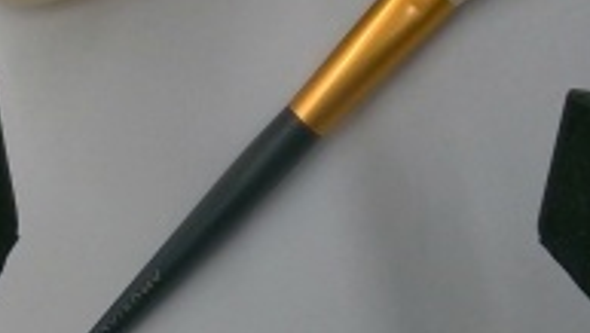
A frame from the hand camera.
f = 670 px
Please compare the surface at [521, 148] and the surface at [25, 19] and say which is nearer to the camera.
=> the surface at [521, 148]
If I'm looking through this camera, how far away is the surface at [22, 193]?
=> 21.6 centimetres
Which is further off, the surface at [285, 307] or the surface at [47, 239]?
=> the surface at [47, 239]
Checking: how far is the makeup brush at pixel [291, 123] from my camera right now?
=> 17.4 centimetres
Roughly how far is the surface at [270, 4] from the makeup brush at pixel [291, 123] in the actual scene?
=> 3.9 centimetres
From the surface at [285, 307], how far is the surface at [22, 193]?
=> 10.1 centimetres
